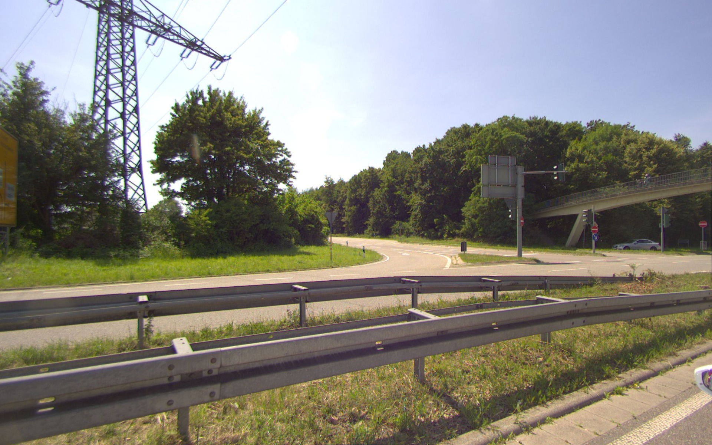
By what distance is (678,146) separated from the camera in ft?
166

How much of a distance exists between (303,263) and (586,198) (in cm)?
4068

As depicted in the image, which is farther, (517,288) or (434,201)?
(434,201)

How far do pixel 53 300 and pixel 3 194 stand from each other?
857cm

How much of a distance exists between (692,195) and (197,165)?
217 feet

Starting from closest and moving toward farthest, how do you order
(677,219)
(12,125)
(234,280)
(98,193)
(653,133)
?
1. (234,280)
2. (12,125)
3. (98,193)
4. (653,133)
5. (677,219)

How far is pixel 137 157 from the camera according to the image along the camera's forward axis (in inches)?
1068

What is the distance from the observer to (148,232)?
20765mm

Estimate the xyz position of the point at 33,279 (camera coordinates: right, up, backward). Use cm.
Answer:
(-1039, -168, -1169)

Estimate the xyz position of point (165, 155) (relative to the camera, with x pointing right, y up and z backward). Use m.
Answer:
(-13.41, 4.63, -25.28)

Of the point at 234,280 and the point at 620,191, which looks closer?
the point at 234,280

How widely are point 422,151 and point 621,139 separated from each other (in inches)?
1357

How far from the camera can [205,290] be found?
9.97m

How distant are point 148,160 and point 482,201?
139ft

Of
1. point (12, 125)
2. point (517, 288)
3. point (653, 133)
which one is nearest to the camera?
point (517, 288)

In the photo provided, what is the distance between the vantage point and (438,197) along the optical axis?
6611cm

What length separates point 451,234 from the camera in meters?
63.1

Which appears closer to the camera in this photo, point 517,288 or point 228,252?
point 517,288

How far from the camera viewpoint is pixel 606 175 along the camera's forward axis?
5303 cm

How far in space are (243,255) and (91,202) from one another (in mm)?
8268

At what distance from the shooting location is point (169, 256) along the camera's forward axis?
721 inches

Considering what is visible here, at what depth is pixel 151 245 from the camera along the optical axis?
1940 centimetres

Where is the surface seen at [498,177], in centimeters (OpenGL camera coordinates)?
(899, 297, -2349)
